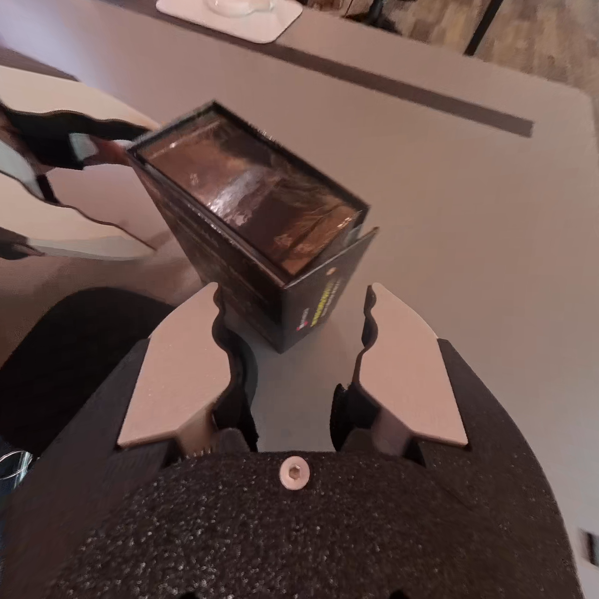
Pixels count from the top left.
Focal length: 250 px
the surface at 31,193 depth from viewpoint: 0.133m
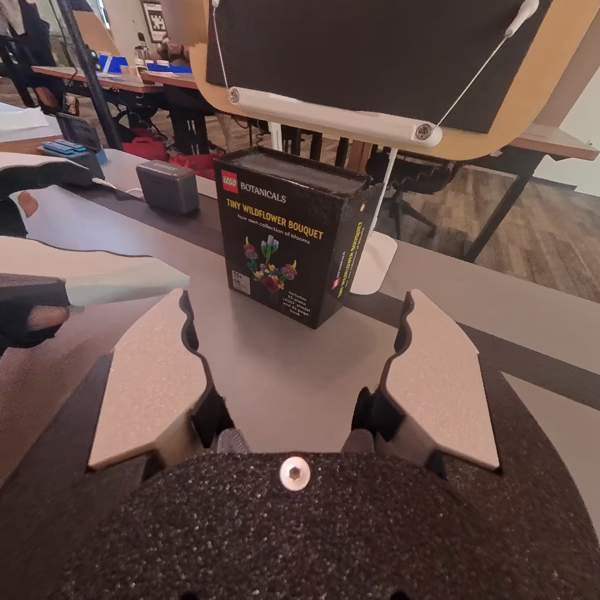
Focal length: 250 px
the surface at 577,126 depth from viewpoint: 2.899m
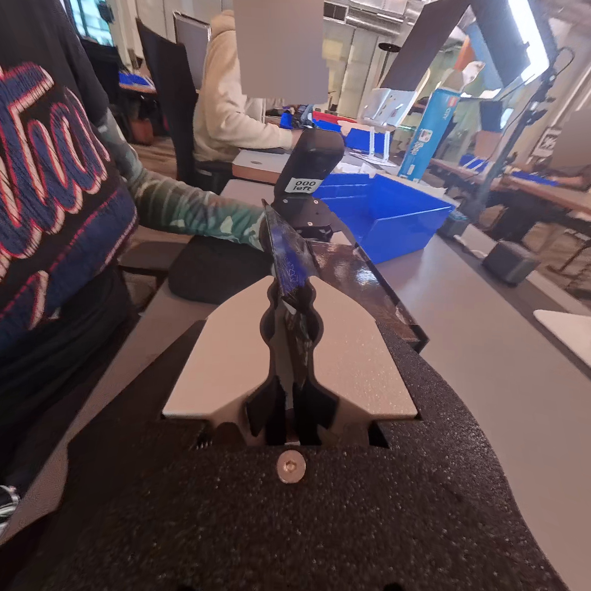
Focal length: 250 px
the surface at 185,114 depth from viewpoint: 0.981m
